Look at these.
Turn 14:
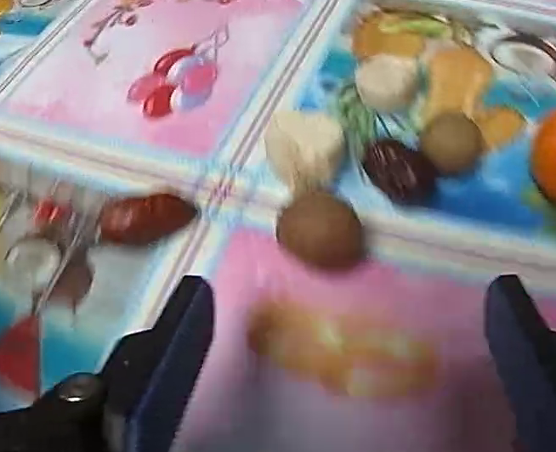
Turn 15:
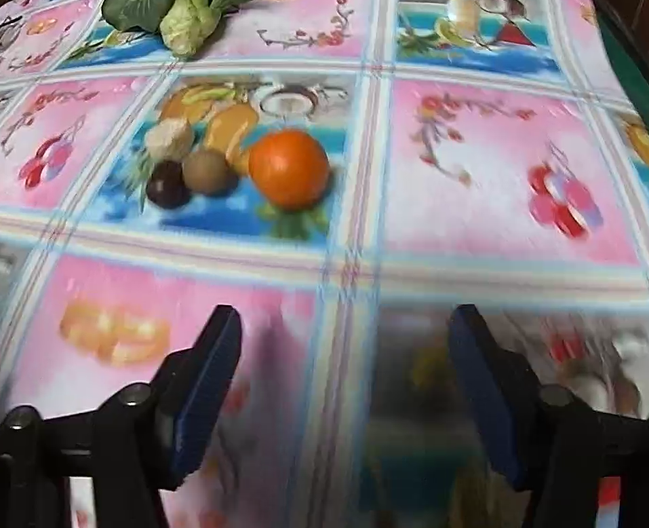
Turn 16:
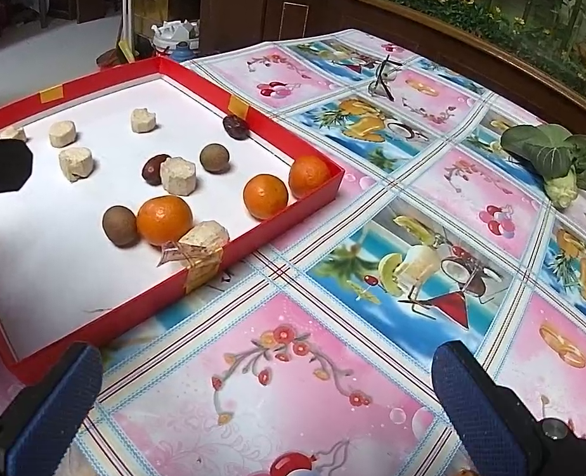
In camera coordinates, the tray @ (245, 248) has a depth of 23.1 cm.
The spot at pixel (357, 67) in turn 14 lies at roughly 20.0 cm from the camera.
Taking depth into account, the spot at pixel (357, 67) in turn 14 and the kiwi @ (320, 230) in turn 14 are 9.2 cm apart.
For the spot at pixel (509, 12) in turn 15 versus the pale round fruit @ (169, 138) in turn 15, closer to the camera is the pale round fruit @ (169, 138) in turn 15.
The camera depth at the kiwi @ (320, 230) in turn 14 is 13.7 cm.
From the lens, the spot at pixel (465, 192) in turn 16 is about 33.9 cm away.
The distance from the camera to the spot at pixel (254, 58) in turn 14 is 20.9 cm.
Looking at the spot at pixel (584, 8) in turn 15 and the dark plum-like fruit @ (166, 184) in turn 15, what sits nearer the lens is the dark plum-like fruit @ (166, 184) in turn 15.
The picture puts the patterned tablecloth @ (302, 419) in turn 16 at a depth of 17.6 cm.
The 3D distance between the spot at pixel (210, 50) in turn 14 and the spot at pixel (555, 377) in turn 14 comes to 19.0 cm.
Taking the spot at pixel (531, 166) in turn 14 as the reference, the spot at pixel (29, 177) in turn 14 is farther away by 3.8 cm.
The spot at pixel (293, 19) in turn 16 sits 131.9 cm from the camera.
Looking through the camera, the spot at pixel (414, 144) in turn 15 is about 19.0 cm away.
